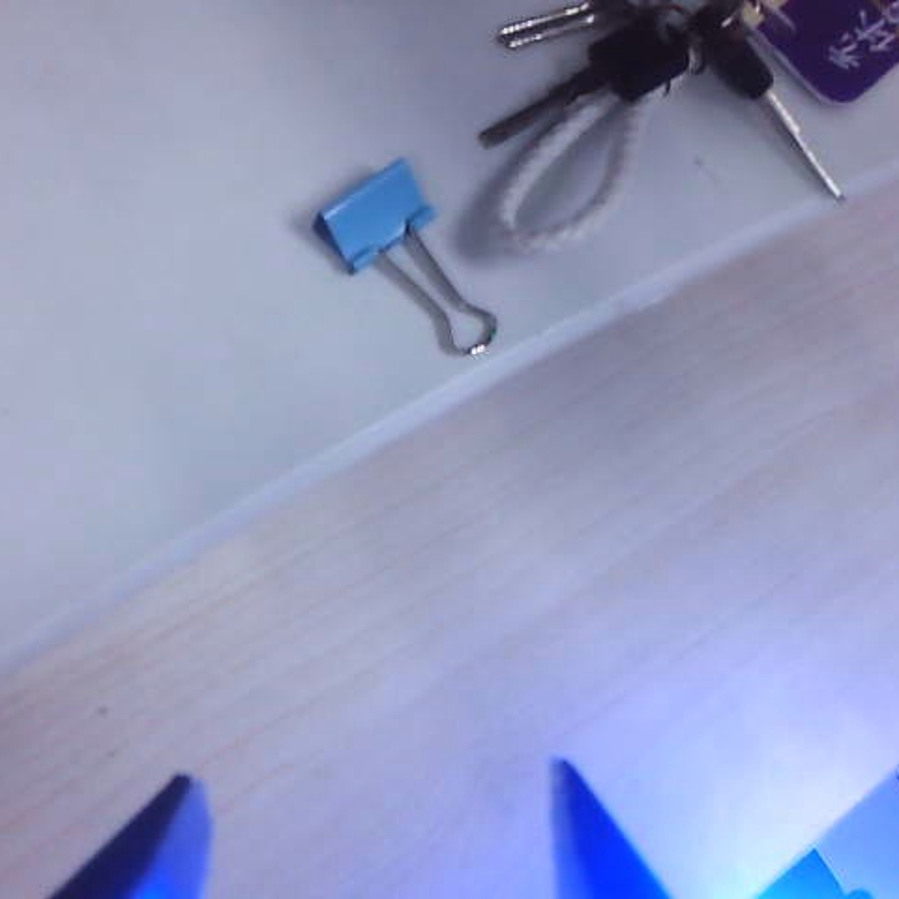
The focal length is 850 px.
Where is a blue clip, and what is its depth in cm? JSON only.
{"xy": [383, 214], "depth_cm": 20.1}
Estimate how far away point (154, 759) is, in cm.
22.1
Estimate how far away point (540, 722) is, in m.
0.242
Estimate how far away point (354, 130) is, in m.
0.215
